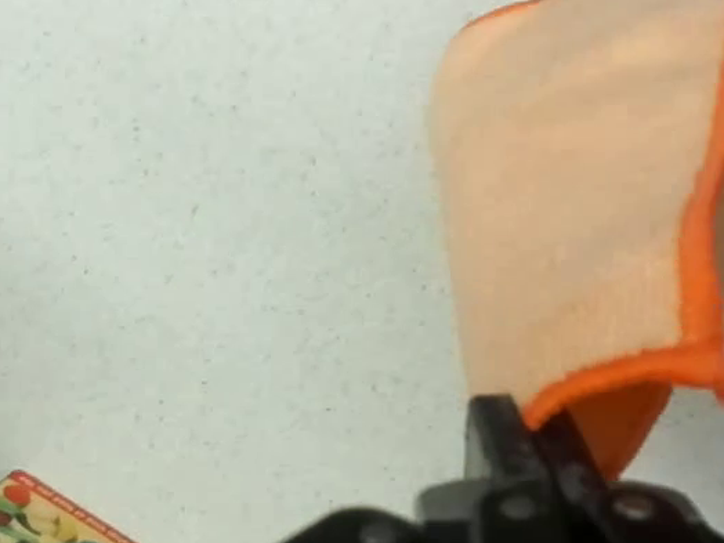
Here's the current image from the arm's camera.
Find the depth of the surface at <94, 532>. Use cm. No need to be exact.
58
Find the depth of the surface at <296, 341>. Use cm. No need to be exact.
53
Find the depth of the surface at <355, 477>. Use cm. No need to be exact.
54
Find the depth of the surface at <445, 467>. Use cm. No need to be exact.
52
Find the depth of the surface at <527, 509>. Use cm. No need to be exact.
13
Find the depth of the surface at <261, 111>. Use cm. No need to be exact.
50
